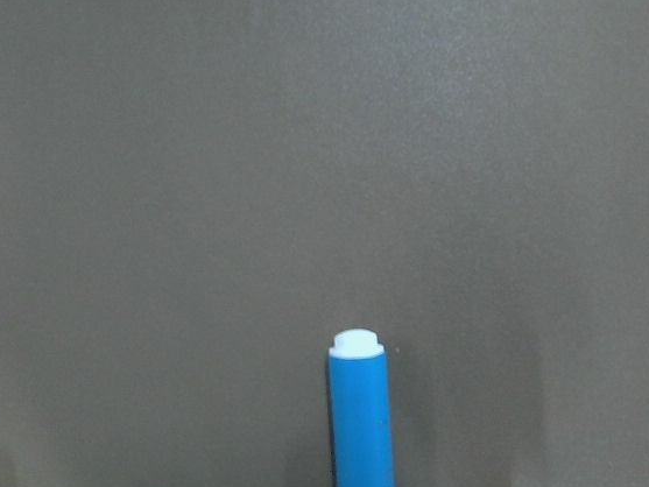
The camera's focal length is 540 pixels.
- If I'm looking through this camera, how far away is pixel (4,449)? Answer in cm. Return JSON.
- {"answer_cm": 15.8}
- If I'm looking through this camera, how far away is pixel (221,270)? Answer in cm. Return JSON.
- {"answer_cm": 15.7}
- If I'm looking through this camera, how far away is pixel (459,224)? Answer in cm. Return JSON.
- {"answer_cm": 15.5}
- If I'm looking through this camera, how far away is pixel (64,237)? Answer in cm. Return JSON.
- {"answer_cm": 15.9}
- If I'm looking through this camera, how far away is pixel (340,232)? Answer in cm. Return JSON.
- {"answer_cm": 15.6}
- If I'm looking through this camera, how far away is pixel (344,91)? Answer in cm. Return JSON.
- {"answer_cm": 15.8}
